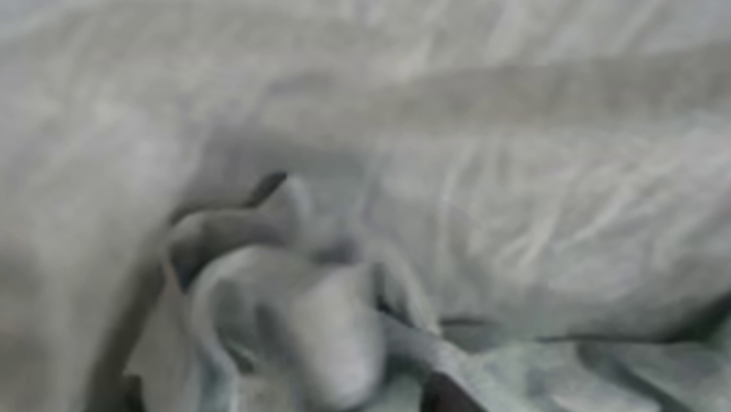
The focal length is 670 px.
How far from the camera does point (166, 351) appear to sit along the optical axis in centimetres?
16.2

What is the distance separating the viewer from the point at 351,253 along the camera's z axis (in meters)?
0.159

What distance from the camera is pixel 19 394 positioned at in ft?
0.600

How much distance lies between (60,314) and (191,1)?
9.2 cm

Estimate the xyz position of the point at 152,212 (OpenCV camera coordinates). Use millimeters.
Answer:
(-55, 2, 166)

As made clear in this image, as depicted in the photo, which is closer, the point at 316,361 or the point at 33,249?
the point at 316,361

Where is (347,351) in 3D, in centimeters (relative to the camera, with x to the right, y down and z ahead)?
(-0.4, 3.1, 14.7)

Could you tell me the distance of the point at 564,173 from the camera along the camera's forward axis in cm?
15.7

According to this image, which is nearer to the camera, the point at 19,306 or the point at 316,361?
the point at 316,361

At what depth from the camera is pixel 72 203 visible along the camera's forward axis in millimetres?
167

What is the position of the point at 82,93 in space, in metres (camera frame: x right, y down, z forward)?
(-0.071, -0.028, 0.159)

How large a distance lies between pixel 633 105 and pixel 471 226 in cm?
4.4

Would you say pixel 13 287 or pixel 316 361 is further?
pixel 13 287

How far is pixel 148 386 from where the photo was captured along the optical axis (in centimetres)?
16.7

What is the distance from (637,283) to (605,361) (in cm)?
2.0

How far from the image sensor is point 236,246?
0.159 metres

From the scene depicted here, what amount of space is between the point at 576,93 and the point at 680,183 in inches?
1.21

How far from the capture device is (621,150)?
6.09 inches

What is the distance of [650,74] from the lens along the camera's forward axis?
150mm

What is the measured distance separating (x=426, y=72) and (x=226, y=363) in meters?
0.082
